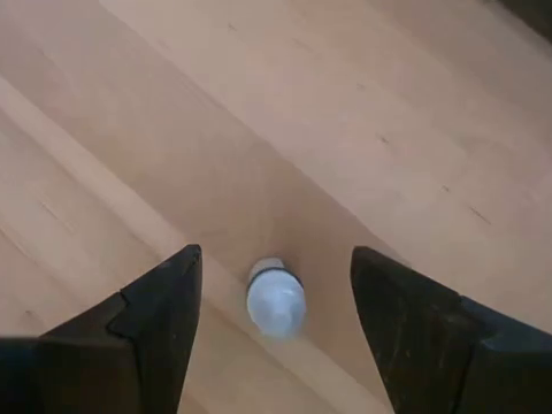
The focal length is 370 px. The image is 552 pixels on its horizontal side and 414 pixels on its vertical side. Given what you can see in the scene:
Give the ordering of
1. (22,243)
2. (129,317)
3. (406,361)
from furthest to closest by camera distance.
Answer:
(22,243) > (406,361) > (129,317)

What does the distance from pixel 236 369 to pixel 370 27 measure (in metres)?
0.13

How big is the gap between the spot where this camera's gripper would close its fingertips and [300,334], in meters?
0.04

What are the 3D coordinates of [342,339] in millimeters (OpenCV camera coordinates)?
(23, 47, 134)

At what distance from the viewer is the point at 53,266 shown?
0.13 m

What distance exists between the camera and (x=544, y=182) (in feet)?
0.44

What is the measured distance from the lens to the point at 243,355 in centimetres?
13.4

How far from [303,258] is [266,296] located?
0.04 metres

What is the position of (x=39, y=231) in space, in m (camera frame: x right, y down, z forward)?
(-0.088, 0.009, 0.131)

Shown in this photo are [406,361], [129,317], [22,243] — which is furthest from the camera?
[22,243]

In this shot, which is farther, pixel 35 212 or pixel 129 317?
pixel 35 212

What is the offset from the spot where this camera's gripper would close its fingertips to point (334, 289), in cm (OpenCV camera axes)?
(1.8, 1.0, 2.4)

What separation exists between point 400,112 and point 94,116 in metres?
0.11

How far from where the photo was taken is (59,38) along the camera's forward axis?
0.433 ft

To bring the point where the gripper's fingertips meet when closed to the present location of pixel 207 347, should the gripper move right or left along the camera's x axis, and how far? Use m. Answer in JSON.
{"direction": "left", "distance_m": 0.027}

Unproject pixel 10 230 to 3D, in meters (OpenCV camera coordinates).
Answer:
(-0.099, 0.009, 0.130)

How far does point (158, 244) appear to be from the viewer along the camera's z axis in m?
0.13

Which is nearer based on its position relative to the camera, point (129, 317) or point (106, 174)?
point (129, 317)

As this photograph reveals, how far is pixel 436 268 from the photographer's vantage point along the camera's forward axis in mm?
134

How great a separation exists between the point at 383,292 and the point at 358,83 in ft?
0.25

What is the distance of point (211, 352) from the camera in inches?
5.25

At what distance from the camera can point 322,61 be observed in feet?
0.44

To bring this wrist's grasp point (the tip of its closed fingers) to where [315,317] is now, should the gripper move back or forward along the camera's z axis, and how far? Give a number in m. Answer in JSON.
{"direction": "forward", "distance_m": 0.025}

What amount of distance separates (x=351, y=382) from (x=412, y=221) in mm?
61

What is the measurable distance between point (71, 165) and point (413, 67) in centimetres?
12.8

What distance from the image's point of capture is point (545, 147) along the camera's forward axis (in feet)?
0.44

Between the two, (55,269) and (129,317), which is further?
(55,269)
